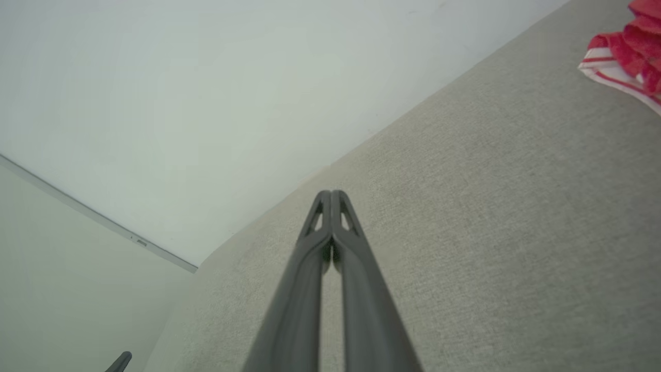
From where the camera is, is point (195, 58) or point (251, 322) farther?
point (195, 58)

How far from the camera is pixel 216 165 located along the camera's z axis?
0.75 m

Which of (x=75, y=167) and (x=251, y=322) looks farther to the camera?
(x=75, y=167)

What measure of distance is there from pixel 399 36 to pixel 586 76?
0.37 meters

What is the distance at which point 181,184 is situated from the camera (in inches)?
32.31

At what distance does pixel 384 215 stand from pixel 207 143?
0.61 metres

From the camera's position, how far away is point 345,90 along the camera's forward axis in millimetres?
589

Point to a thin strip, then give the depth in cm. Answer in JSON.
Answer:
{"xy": [98, 219], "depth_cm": 99.7}

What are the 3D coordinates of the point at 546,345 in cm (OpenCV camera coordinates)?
(12.3, 9.3, 13.6)

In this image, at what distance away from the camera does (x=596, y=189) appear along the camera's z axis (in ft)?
0.53

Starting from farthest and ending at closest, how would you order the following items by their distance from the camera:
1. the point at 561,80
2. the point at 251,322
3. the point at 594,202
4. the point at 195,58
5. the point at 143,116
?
the point at 143,116, the point at 195,58, the point at 251,322, the point at 561,80, the point at 594,202

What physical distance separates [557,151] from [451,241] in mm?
110

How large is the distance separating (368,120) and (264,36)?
0.978 ft

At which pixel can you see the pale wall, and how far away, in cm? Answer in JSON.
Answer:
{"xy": [206, 77], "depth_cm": 60.5}

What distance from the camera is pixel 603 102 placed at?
0.19 m

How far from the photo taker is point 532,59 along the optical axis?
293 mm

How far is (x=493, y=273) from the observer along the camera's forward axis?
17.5 centimetres

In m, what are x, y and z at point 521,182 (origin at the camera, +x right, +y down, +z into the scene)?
(0.156, 0.000, 0.201)

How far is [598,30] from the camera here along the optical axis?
0.25 m
